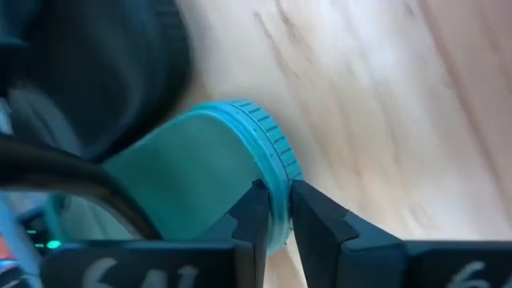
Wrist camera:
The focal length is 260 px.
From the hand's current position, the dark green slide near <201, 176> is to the left.
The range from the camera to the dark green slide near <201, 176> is 127 millimetres.
